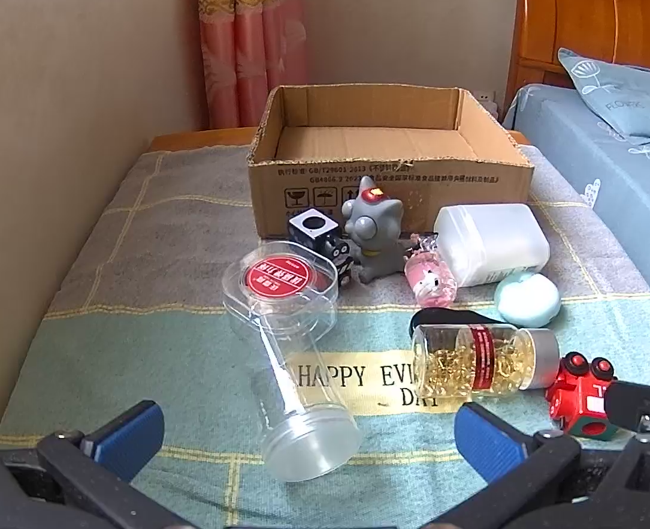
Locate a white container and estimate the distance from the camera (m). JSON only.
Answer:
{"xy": [492, 242], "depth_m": 0.332}

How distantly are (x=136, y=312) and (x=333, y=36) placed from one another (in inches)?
51.59

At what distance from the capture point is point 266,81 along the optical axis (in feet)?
2.773

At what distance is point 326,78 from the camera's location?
1452 mm

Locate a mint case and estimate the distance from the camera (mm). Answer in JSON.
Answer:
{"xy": [527, 298], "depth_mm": 313}

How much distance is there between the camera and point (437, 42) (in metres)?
1.362

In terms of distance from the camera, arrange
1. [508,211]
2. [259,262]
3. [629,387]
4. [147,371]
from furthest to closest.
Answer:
[508,211] → [259,262] → [147,371] → [629,387]

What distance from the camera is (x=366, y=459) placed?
0.239m

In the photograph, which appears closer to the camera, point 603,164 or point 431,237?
point 431,237

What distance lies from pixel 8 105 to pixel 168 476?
30.8 cm

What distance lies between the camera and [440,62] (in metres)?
1.408

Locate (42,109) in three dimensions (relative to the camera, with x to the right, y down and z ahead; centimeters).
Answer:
(-25.5, -14.7, 33.2)

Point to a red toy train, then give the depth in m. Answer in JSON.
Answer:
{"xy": [579, 394], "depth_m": 0.237}

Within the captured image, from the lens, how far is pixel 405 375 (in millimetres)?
285

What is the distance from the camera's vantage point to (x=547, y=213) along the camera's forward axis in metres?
0.446

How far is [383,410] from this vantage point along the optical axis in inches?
10.43

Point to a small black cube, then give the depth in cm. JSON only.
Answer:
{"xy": [311, 227], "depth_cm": 35.2}

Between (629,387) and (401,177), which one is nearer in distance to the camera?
(629,387)

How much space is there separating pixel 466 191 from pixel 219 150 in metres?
0.320

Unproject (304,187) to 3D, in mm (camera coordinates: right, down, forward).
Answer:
(-17, -64, 369)

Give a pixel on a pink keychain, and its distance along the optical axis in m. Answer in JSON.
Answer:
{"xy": [428, 274], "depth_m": 0.324}

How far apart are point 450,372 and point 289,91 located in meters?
0.433

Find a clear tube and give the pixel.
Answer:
[304, 418]
